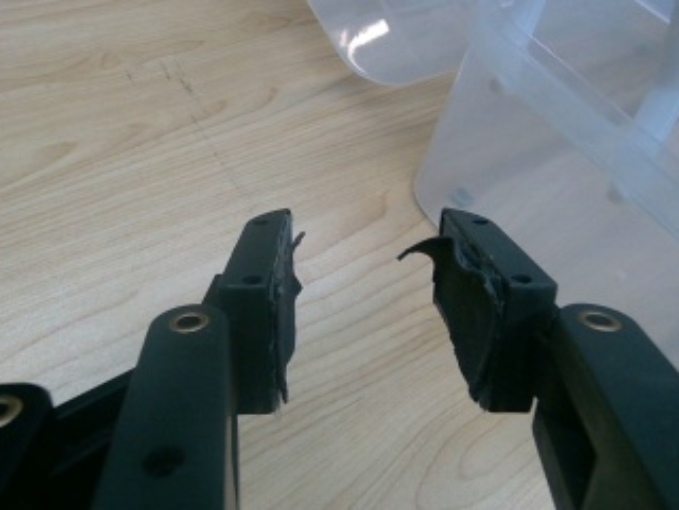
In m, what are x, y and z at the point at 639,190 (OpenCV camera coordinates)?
(0.091, -0.020, 0.141)

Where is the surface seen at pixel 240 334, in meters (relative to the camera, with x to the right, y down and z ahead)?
(-0.018, 0.014, 0.082)

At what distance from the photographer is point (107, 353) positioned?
180 millimetres

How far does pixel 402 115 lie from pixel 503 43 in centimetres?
12.2

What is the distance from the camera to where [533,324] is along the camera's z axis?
0.080 m

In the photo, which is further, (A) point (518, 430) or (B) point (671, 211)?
(A) point (518, 430)

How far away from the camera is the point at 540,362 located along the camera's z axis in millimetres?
81

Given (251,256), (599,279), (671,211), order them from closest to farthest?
(251,256) < (671,211) < (599,279)

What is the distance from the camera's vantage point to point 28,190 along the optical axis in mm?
213

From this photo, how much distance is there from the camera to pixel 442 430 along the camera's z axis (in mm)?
187

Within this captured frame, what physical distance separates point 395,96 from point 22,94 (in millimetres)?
213

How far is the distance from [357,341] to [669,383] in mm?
146

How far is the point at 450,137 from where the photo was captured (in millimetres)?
213

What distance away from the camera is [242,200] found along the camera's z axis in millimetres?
231

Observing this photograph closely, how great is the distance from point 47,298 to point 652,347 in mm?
205

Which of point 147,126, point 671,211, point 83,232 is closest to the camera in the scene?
point 671,211

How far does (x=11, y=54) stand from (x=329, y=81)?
18.4 centimetres

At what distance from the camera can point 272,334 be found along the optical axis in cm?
8.3

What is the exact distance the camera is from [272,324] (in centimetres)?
8.3

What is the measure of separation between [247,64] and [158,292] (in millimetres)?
164

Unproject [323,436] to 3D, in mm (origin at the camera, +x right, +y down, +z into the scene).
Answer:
(-6, 70, 177)

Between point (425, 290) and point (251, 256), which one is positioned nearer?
point (251, 256)

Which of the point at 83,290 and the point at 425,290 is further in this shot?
the point at 425,290
